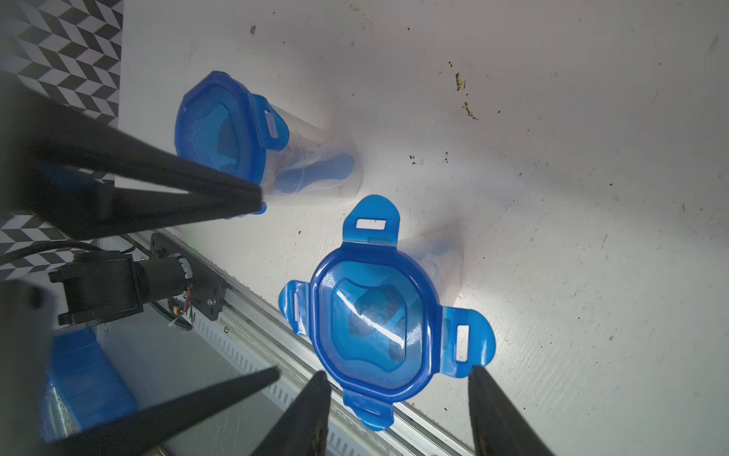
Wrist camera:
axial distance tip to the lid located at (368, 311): 4.7 cm
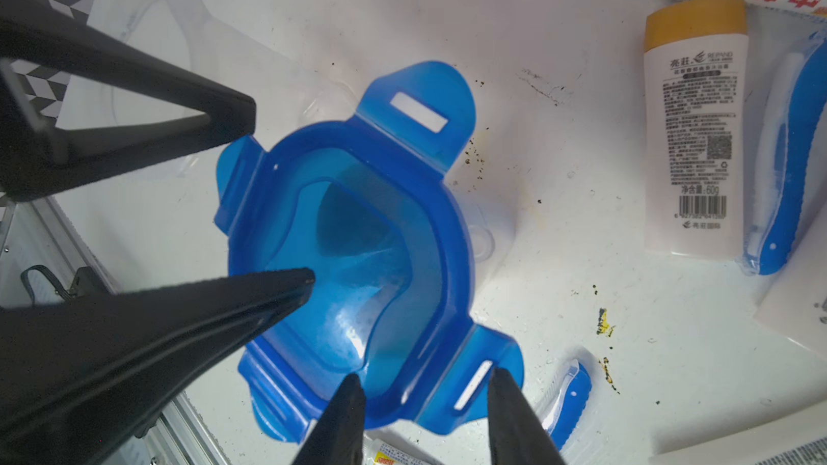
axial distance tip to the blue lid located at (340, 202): 3.3 cm
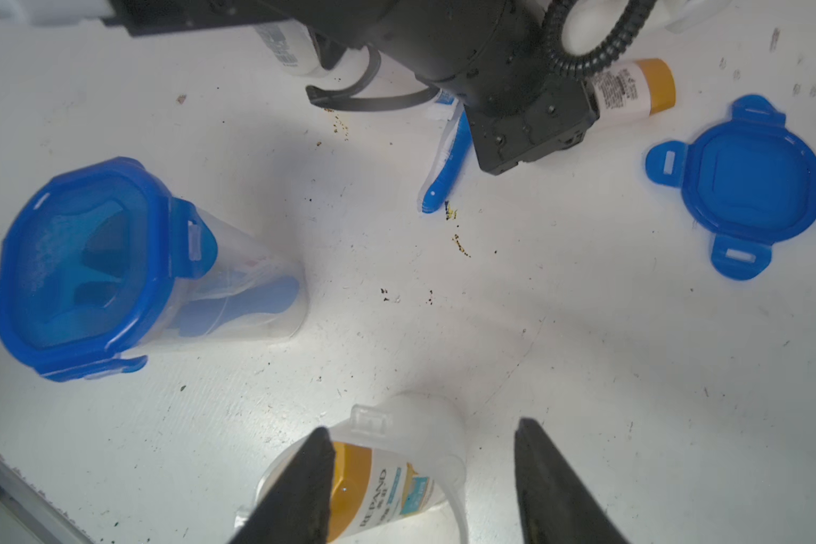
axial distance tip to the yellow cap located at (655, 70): 22.0 cm
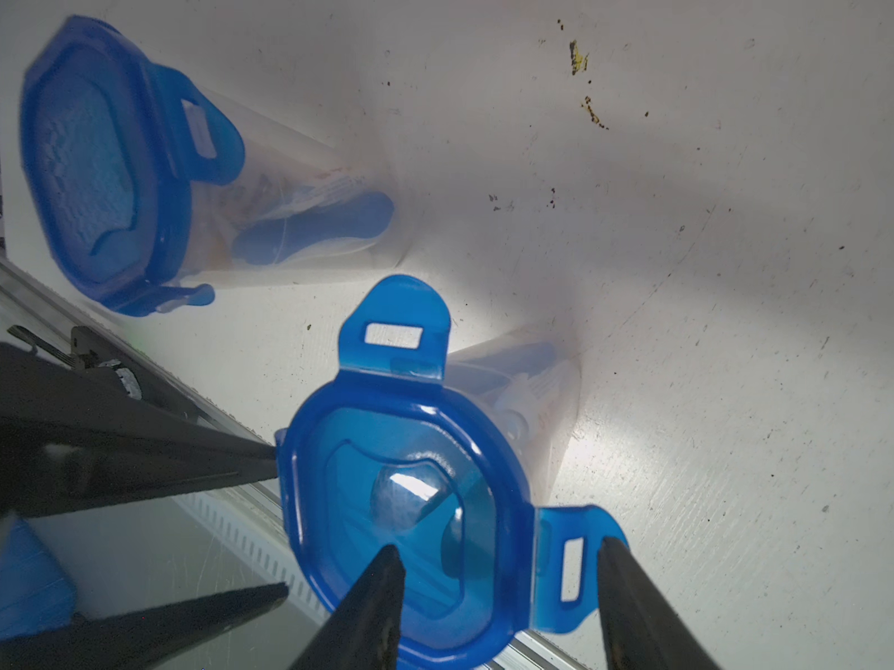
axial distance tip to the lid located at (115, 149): 7.6 cm
